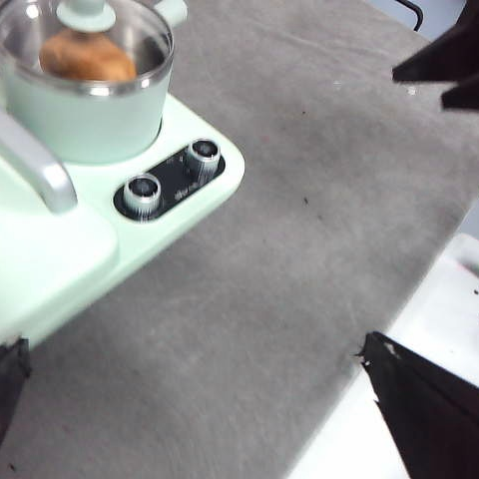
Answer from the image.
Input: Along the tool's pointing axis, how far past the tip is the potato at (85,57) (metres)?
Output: 0.321 m
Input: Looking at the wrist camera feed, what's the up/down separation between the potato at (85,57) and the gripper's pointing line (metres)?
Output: 0.081 m up
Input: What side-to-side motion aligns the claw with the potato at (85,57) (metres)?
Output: 0.098 m left
